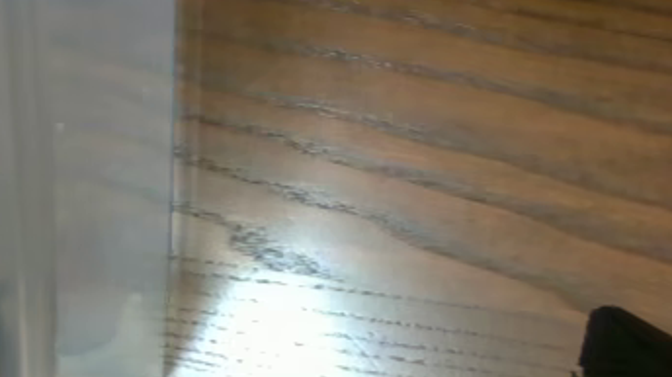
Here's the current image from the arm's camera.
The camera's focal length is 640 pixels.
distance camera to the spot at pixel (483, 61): 6 inches
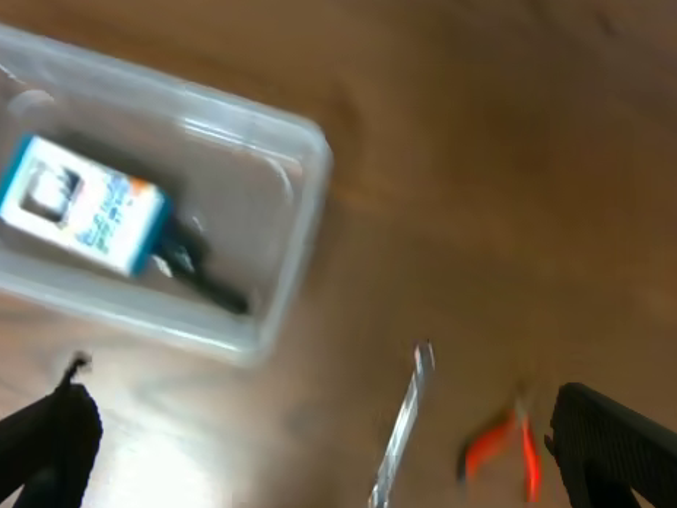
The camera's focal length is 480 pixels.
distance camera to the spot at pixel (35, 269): 17 inches
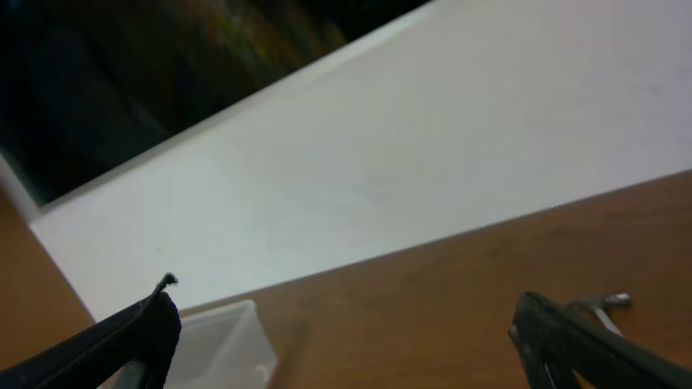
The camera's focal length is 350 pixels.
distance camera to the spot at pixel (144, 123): 31 inches
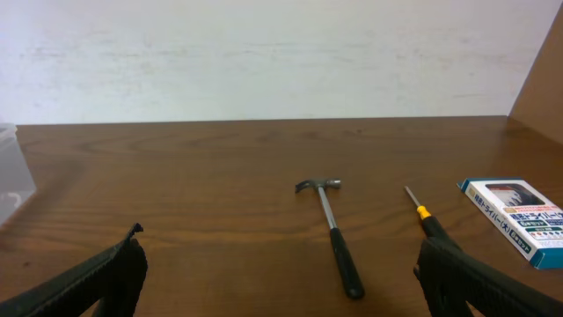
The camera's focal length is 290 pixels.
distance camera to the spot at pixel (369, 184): 16 inches
